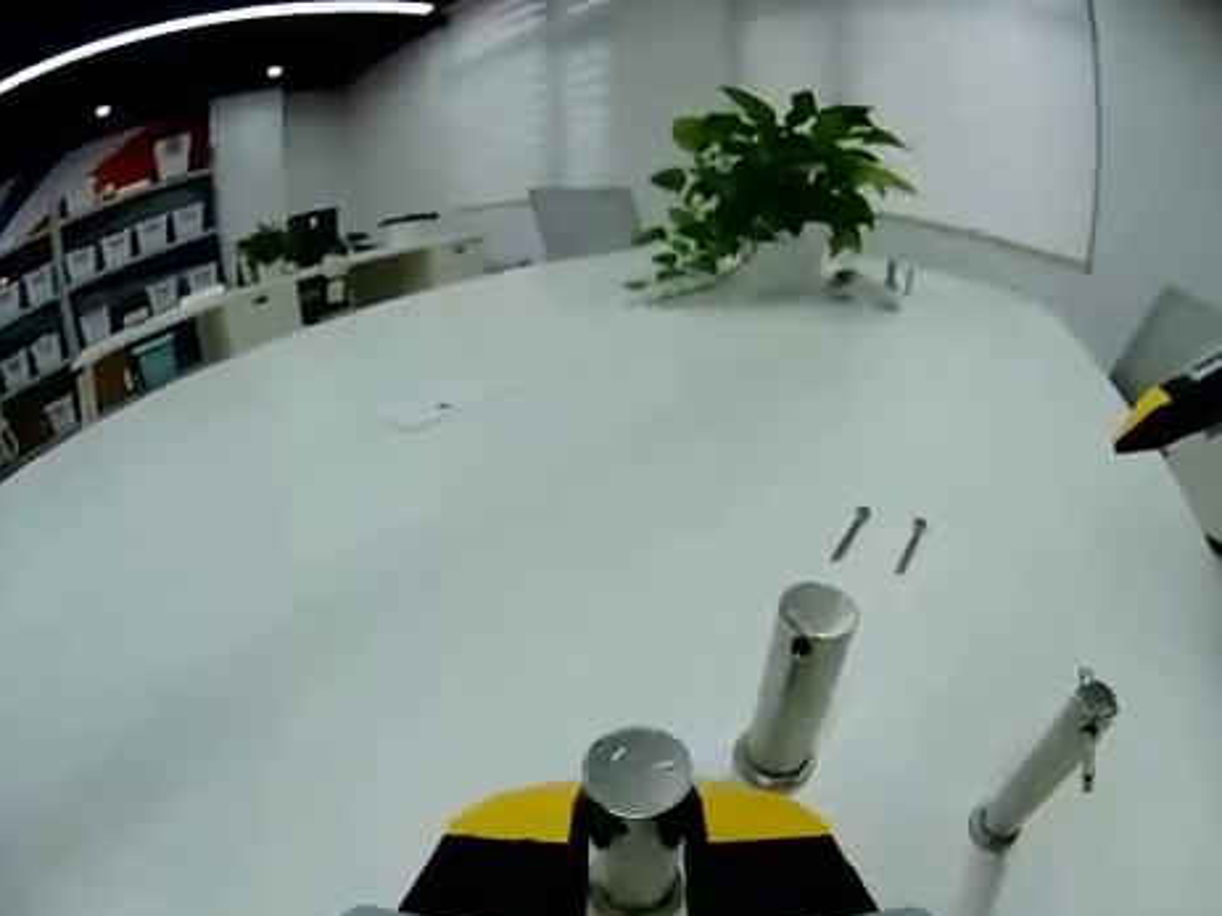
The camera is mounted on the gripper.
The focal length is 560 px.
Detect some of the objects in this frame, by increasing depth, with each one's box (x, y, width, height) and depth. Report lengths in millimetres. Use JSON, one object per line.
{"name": "green potted plant", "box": [631, 87, 285, 206], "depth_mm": 708}
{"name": "gray office chair", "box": [528, 187, 113, 74], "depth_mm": 1290}

